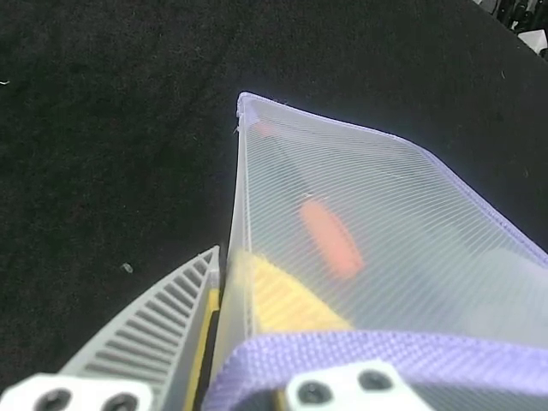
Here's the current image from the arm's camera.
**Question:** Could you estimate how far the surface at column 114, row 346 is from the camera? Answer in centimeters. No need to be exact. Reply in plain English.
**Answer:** Looking through the camera, the surface at column 114, row 346 is about 9 centimeters away.

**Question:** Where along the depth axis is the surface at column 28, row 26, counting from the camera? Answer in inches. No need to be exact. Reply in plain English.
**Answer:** The surface at column 28, row 26 appears at a camera distance of 9 inches.

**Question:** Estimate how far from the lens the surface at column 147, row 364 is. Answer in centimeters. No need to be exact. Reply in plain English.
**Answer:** The camera is separated from the surface at column 147, row 364 by 9 centimeters.

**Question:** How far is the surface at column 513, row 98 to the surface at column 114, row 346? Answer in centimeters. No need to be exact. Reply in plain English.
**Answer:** Measured in 3D, the distance from the surface at column 513, row 98 to the surface at column 114, row 346 is 32 centimeters.

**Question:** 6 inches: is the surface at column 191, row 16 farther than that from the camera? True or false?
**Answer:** True.

